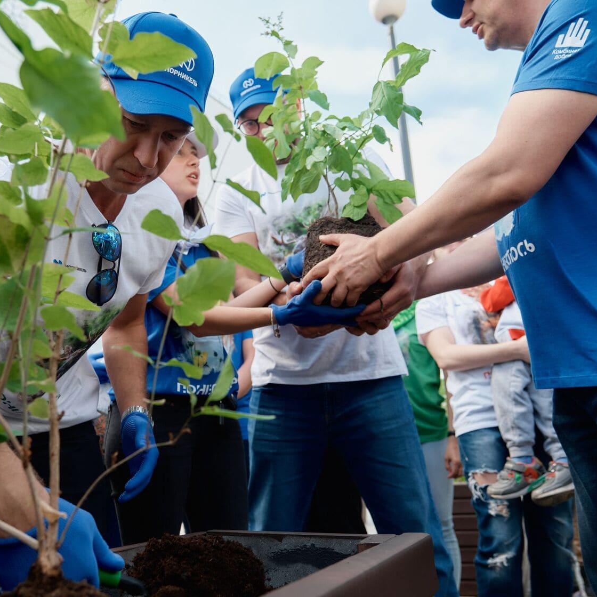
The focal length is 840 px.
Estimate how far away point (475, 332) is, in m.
2.594
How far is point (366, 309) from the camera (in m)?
1.625
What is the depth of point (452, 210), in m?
1.336
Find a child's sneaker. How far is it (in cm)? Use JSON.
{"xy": [516, 479], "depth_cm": 227.9}
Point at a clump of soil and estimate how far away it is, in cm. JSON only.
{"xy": [329, 250], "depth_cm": 164.9}
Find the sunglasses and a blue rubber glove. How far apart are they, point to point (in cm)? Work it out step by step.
Sunglasses: pixel (106, 253), depth ≈ 142.2 cm
Blue rubber glove: pixel (144, 460), depth ≈ 139.1 cm
Offset across the image ≈ 35.3 cm
Depth offset = 142.2 - 139.1 = 3.1 cm
Distance = √(offset across the image² + depth offset²) = √(35.3² + 3.1²) = 35.4 cm
